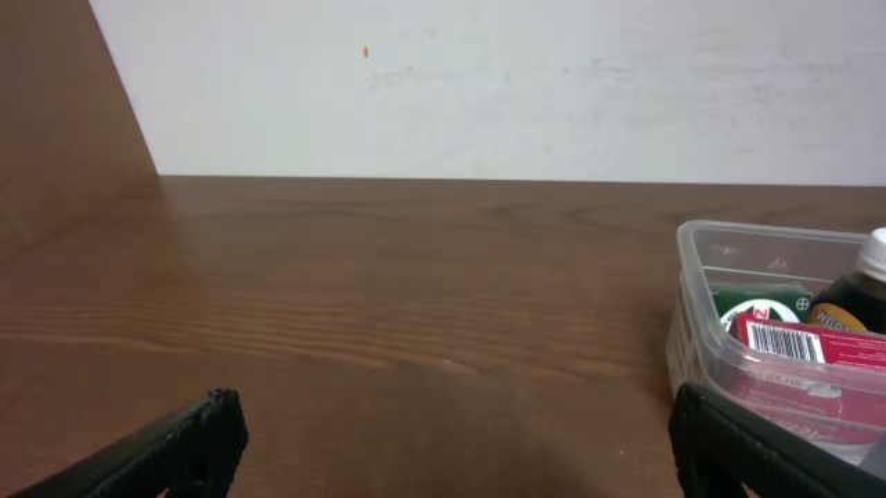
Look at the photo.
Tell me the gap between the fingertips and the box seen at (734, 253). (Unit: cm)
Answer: 28.2 cm
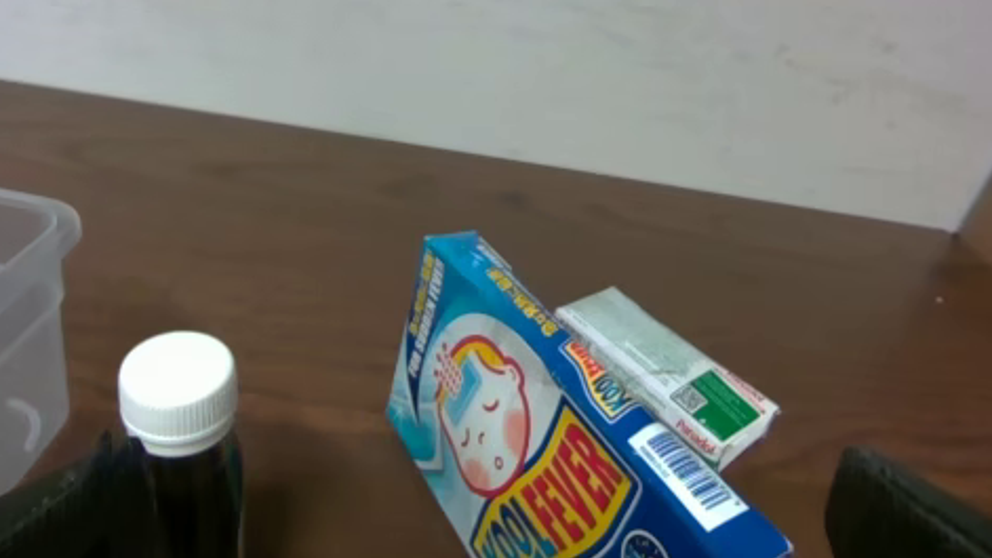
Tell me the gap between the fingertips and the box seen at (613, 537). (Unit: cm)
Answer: 12.9 cm
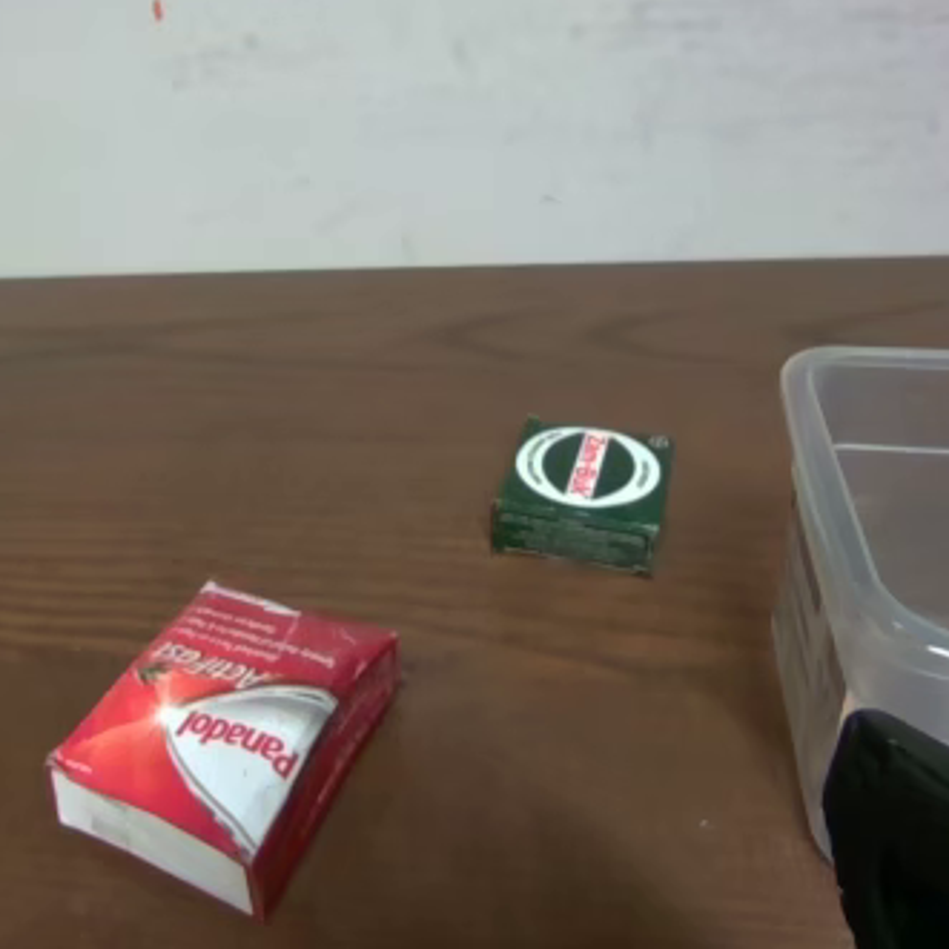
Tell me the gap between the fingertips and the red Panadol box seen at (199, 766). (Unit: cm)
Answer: 17.2 cm
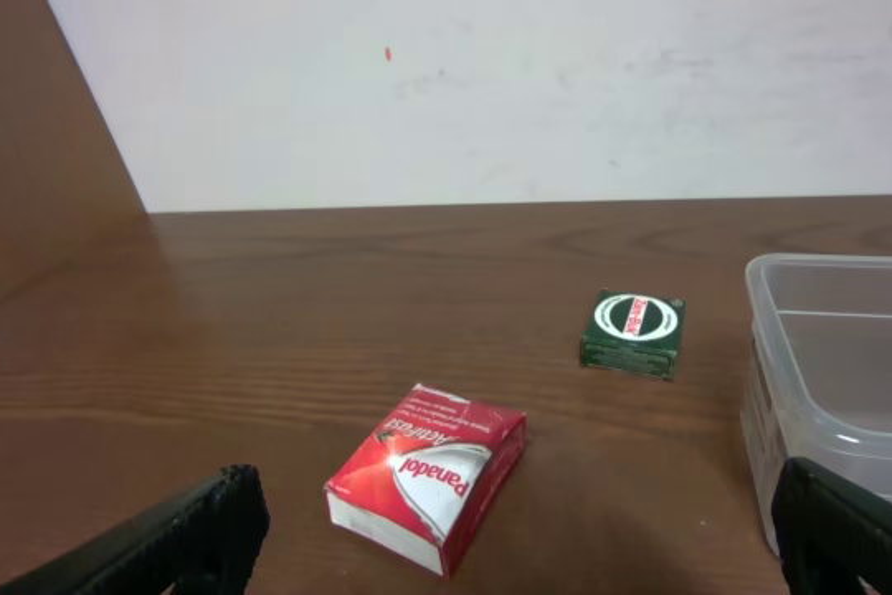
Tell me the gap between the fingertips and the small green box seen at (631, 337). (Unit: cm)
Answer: 26.9 cm
